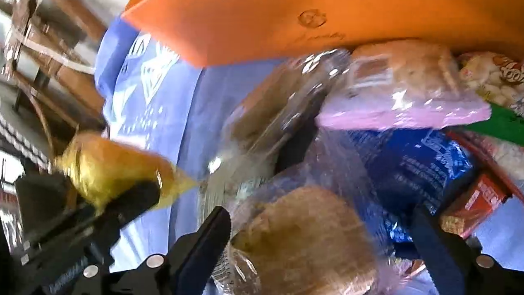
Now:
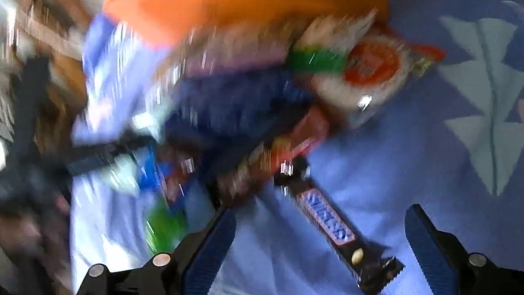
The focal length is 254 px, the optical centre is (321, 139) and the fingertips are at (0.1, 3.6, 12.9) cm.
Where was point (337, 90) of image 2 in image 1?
[516, 160]
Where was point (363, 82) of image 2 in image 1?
out of view
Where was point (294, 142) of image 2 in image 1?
[467, 220]
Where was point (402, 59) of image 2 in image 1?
out of view
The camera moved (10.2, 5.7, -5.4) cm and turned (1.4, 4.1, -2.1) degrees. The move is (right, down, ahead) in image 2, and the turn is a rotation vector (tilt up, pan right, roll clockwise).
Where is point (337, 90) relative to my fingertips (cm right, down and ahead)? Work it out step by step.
Match in image 1: (516, 160)
Lens distortion: too large to triangulate
Depth ~ 18.9 cm
Right of the camera = (x - centre x) * depth / focal length = (337 - 321) * 18.9 / 254 = 1.2 cm
Down from the camera = (y - centre y) * depth / focal length = (90 - 139) * 18.9 / 254 = -3.6 cm
Offset = (right, down, depth) - fingertips = (1.2, -3.6, 18.9) - (0.1, 3.6, 12.9) = (1.1, -7.2, 6.0) cm
Is that point where the fingertips would close? no
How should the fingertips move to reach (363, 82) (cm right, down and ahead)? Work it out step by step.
Match in image 1: out of view, so can't triangulate
Depth ~ 18.1 cm
Right of the camera ~ 3.1 cm
Down from the camera ~ -4.2 cm
Offset = (right, down, depth) - fingertips = (3.1, -4.2, 18.1) - (0.1, 3.6, 12.9) = (3.0, -7.8, 5.2) cm
Is that point where the fingertips would close? no
